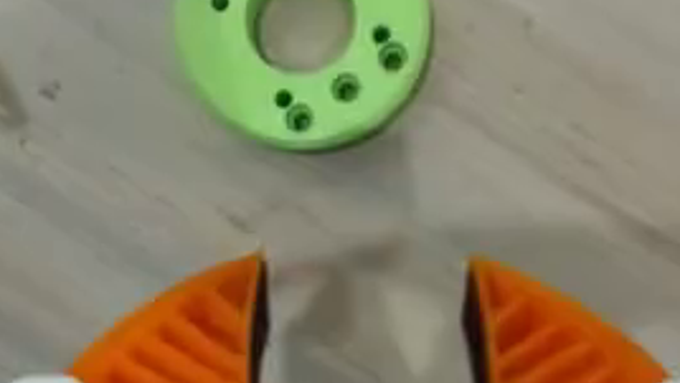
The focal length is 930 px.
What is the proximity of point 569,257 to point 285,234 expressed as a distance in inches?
4.08

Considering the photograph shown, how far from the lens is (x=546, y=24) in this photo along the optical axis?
0.339 m

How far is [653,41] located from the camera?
337 millimetres

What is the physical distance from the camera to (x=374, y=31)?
323mm

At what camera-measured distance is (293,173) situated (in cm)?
34.2

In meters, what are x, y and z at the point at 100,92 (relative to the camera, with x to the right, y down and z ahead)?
(-0.089, -0.036, 0.348)

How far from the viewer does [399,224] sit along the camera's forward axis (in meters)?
0.338

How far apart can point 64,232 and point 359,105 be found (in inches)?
4.77

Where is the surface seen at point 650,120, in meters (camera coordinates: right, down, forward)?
(0.112, -0.025, 0.335)

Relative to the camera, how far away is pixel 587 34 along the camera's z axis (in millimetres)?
338

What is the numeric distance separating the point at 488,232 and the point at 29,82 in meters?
0.178

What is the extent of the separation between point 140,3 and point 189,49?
1.42 inches

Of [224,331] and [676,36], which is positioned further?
[676,36]

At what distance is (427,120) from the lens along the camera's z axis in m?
0.340

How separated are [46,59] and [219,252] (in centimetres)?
9.6

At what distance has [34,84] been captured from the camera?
0.350 metres

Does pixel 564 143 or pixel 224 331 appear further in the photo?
pixel 564 143

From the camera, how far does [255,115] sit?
0.323 metres

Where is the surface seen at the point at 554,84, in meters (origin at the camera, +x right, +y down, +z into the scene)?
(0.077, -0.038, 0.338)

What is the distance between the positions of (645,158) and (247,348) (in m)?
0.213

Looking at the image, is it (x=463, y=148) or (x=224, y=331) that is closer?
(x=224, y=331)
